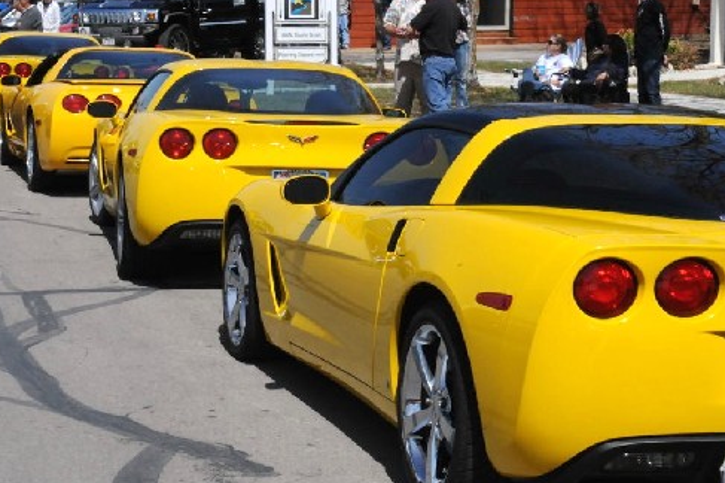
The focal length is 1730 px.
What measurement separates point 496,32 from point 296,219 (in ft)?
125

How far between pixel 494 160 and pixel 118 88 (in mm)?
9530

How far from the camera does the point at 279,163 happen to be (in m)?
10.4

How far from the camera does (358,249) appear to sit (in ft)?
21.9

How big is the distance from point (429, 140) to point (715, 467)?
82.6 inches

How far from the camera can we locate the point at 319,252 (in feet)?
23.4

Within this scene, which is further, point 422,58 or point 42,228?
point 422,58

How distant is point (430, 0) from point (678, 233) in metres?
12.5

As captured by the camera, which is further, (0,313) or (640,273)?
(0,313)

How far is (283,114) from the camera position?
11.1m

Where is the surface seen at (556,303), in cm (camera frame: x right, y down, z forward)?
(58, 18, 515)

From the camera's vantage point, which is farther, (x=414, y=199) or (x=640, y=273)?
(x=414, y=199)

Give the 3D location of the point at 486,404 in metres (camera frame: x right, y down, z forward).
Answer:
(0.39, 0.51, 5.42)

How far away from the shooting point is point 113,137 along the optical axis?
12598 millimetres

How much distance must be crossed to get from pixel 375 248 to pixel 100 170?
6.77m

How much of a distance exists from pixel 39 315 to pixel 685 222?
5306mm

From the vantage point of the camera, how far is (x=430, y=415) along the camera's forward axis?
591cm

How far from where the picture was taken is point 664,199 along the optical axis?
585 cm

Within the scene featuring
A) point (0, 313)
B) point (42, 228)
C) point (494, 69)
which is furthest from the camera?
point (494, 69)

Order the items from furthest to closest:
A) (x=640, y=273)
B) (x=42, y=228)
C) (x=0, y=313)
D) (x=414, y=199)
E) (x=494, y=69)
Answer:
(x=494, y=69) → (x=42, y=228) → (x=0, y=313) → (x=414, y=199) → (x=640, y=273)

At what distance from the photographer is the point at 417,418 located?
6.01 metres

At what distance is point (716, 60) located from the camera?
33.5 metres

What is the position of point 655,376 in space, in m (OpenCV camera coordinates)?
(0.87, 0.40, 5.14)
